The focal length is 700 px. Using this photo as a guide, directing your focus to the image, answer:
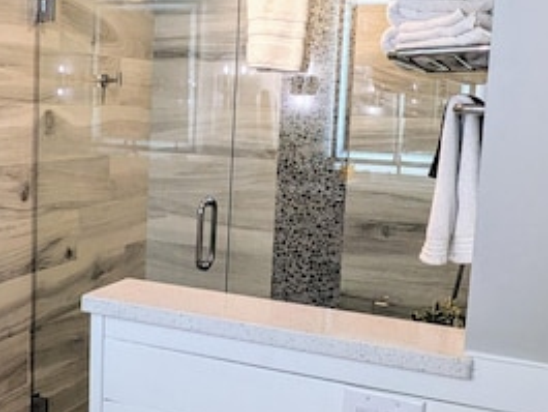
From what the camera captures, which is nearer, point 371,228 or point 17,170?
point 17,170

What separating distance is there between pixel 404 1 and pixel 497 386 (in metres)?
0.70

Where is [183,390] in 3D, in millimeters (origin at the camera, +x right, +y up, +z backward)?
(-187, -368, -1408)

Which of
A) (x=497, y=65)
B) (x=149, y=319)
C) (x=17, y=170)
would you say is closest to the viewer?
(x=497, y=65)

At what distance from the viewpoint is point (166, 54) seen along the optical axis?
10.6ft

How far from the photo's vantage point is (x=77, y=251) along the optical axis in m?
2.95

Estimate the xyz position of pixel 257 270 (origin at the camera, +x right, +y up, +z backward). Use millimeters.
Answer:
(-90, -296, -3299)

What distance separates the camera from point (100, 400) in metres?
1.48

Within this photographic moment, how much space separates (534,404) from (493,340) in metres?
0.11

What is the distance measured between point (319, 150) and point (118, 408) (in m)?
1.94

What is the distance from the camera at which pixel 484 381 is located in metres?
1.23

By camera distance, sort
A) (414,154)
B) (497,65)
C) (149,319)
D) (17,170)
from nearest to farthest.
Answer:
1. (497,65)
2. (149,319)
3. (17,170)
4. (414,154)

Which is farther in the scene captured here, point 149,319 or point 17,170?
point 17,170

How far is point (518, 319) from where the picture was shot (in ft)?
3.98

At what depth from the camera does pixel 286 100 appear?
10.4 ft

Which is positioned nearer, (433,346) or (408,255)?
(433,346)

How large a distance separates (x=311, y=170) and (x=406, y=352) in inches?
79.8

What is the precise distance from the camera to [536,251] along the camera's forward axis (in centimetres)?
119

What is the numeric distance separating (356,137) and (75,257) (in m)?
1.35

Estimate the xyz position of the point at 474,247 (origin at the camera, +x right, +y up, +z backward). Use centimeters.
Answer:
(32, -7, -122)

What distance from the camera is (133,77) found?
318 cm

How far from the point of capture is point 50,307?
111 inches

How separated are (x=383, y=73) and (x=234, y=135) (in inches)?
28.1
